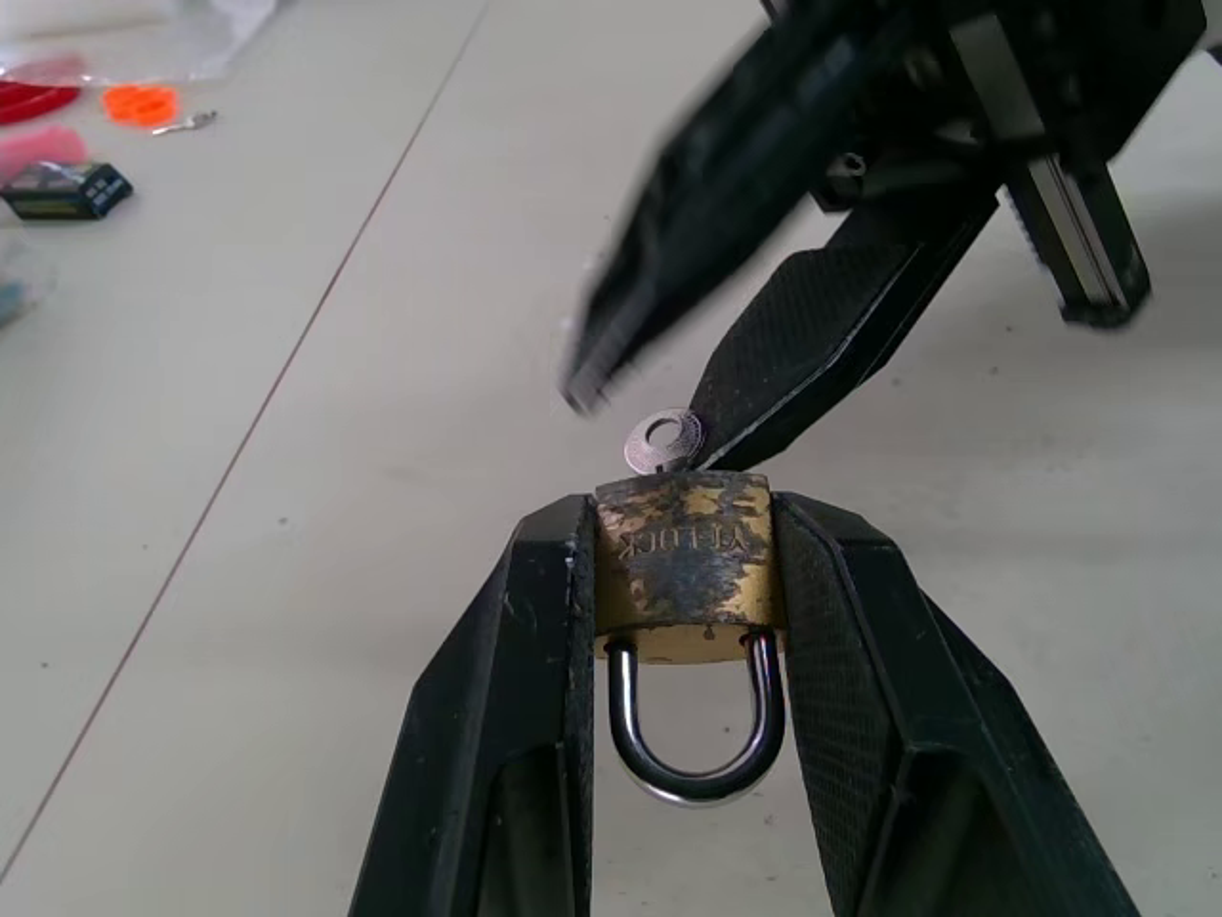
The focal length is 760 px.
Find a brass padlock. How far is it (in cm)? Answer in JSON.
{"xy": [690, 583], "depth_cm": 8.8}
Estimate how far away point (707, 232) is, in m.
0.10
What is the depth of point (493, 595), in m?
0.07
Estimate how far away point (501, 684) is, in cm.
6.3
